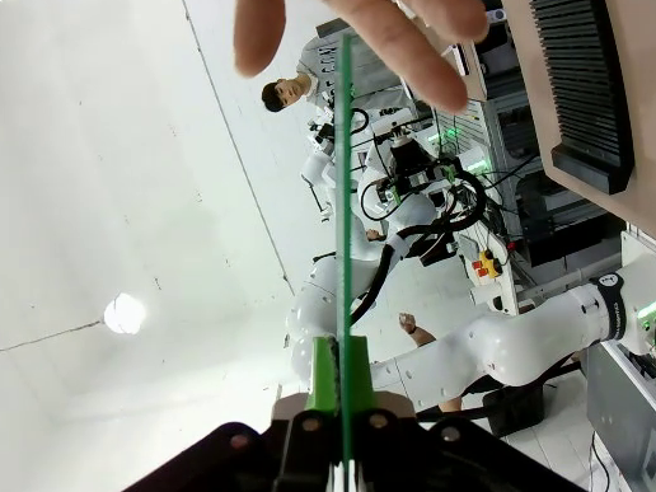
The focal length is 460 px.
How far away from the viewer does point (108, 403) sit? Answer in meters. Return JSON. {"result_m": 4.83}
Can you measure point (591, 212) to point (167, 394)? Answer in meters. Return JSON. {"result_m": 4.48}
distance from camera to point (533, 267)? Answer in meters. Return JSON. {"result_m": 2.44}
